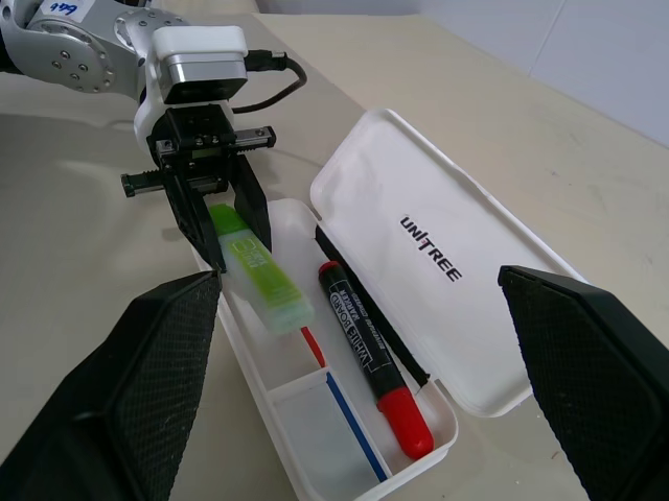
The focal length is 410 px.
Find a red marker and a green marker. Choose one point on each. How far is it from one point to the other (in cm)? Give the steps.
Red marker: pixel (395, 402), depth: about 20.8 cm
Green marker: pixel (279, 303), depth: about 21.0 cm
Gap in the image plane: about 7.7 cm
Depth gap = 21.0 - 20.8 = 0.2 cm
Total distance = sqrt(gap in the image plane^2 + depth gap^2) = sqrt(7.7^2 + 0.2^2) = 7.7 cm
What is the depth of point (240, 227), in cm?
26.2
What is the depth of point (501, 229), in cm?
22.9
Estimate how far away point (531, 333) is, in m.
0.089
